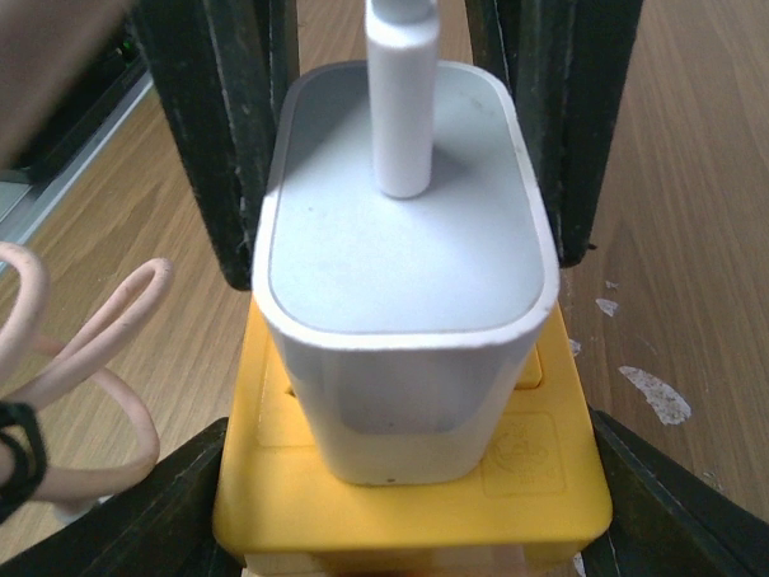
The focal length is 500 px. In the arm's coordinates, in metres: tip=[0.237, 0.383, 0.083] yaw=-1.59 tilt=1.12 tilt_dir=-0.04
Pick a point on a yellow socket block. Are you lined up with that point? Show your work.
Yellow socket block: at (407, 488)
Spot straight below the gripper: (411, 444)
Gap right in the picture ≈ -0.002 m
Gap up in the picture ≈ -0.013 m
Picture right, in the arm's axes = (cos(yaw), sin(yaw)) = (cos(-1.59), sin(-1.59)) = (-0.019, -1.000)
Picture up, in the arm's axes = (-sin(yaw), cos(yaw)) = (1.000, -0.019)
Move = gap right × picture right + gap up × picture up = -0.002 × (-0.019, -1.000) + (-0.013) × (1.000, -0.019) = (-0.013, 0.002) m
New position = tip + move = (0.237, 0.383) + (-0.013, 0.002) = (0.224, 0.385) m
Length of the move = √((-0.013)² + 0.002²) = 0.013 m
Lined up (within 0.02 m)? 0.013 < 0.02, so yes
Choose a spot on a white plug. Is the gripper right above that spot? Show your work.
White plug: at (407, 259)
Spot straight below the gripper: (411, 444)
Gap right in the picture ≈ -0.003 m
Gap up in the picture ≈ -0.005 m, ignoring height (the point only appears above the landing spot because of the viewpoint)
Picture right, in the arm's axes = (cos(yaw), sin(yaw)) = (cos(-1.59), sin(-1.59)) = (-0.019, -1.000)
Picture up, in the arm's axes = (-sin(yaw), cos(yaw)) = (1.000, -0.019)
Move = gap right × picture right + gap up × picture up = -0.003 × (-0.019, -1.000) + (-0.005) × (1.000, -0.019) = (-0.005, 0.003) m
New position = tip + move = (0.237, 0.383) + (-0.005, 0.003) = (0.232, 0.386) m
Length of the move = √((-0.005)² + 0.003²) = 0.006 m
Lined up (within 0.02 m)? 0.006 < 0.02, so yes
